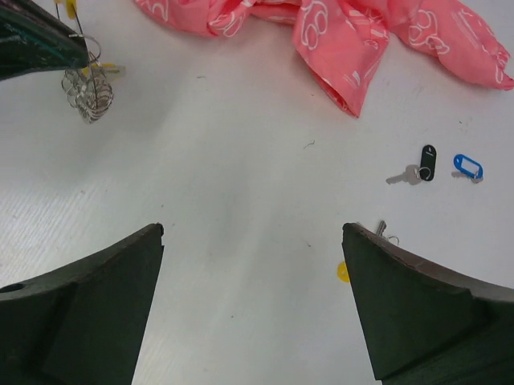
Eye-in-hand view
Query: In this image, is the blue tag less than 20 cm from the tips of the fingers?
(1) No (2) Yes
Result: (1) No
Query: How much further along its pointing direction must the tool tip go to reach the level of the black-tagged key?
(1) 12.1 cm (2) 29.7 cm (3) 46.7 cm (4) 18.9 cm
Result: (4) 18.9 cm
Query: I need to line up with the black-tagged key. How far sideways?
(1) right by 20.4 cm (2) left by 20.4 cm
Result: (1) right by 20.4 cm
